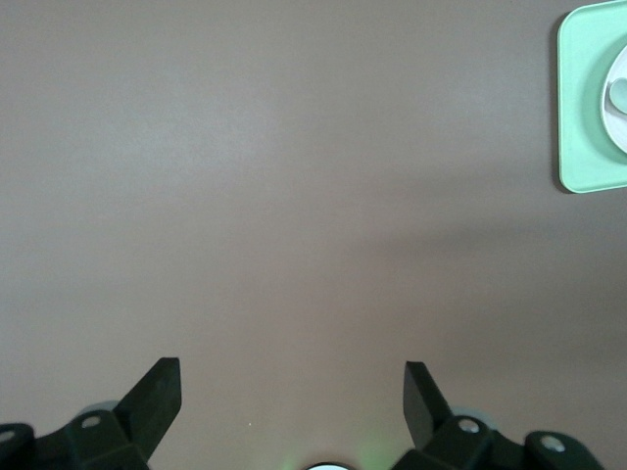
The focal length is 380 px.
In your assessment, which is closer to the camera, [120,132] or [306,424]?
[120,132]

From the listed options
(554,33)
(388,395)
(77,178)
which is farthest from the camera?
(388,395)

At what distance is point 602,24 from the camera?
53.9 centimetres

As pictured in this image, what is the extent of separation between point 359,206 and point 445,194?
138 mm

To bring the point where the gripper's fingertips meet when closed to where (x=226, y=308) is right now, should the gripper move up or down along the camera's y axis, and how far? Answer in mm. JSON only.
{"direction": "down", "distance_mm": 57}

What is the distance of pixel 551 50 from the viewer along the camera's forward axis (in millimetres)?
552

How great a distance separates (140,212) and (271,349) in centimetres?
31.7

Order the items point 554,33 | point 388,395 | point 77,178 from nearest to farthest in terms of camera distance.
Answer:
point 554,33 → point 77,178 → point 388,395

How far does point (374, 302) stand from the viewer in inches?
25.25

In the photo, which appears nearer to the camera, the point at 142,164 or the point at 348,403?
the point at 142,164

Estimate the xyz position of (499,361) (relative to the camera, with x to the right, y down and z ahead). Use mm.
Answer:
(320, 215, 662)

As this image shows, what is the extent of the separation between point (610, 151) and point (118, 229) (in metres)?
0.787

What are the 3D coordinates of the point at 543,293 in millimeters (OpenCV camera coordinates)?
(381, 91, 634)

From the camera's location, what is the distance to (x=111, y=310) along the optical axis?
653 millimetres

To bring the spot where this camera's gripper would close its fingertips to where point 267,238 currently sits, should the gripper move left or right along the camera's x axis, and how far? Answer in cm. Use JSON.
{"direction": "left", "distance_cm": 6.9}

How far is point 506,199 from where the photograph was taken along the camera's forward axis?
1.972 ft

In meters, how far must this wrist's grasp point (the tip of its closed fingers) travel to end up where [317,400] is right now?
0.569

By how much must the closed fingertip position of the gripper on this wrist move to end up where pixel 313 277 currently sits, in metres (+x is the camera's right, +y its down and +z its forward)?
(0.006, 0.002, 0.469)

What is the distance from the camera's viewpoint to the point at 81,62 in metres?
0.565

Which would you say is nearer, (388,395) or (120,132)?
(120,132)

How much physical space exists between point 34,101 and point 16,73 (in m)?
0.044

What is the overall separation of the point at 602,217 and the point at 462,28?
372 mm

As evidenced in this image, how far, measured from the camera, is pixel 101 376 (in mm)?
681

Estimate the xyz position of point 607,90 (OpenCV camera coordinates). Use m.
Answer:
(0.426, -0.218, 0.551)

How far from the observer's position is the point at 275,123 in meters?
0.581

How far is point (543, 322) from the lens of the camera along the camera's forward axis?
64.5cm

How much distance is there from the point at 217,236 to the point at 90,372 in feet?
1.159
